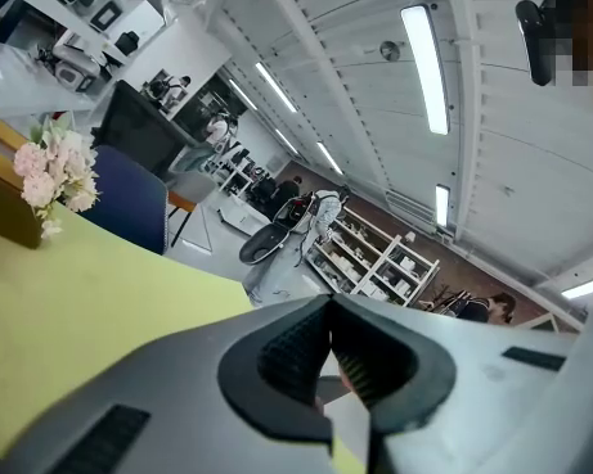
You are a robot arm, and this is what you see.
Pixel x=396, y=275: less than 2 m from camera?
No.
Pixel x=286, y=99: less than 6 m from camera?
Yes.
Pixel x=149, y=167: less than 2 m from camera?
Yes.
